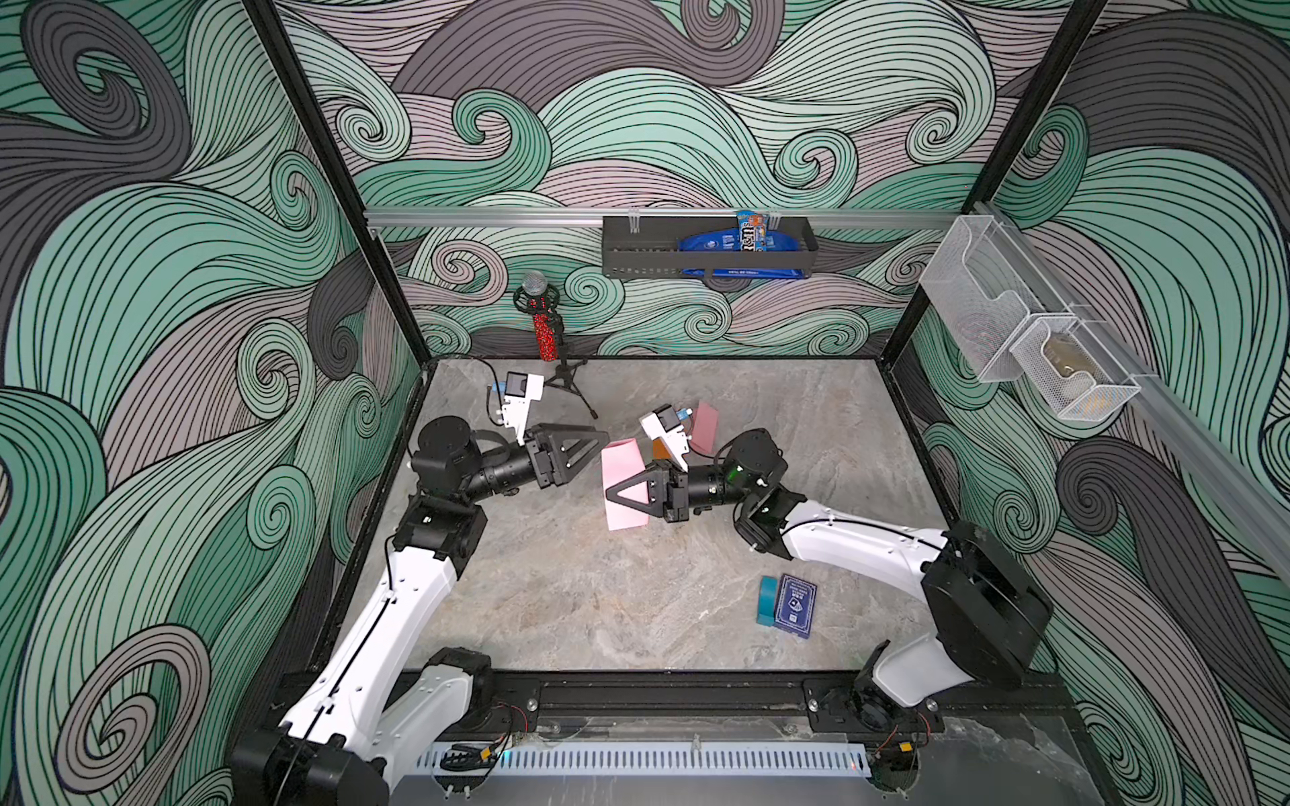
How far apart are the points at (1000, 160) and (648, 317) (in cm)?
73.1
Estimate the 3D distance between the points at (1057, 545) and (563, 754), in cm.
83.9
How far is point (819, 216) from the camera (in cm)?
96.9
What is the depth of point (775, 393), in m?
1.171
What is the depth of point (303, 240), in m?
0.833
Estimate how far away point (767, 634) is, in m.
0.817
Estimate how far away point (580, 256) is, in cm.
107.2
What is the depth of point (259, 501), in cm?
73.0
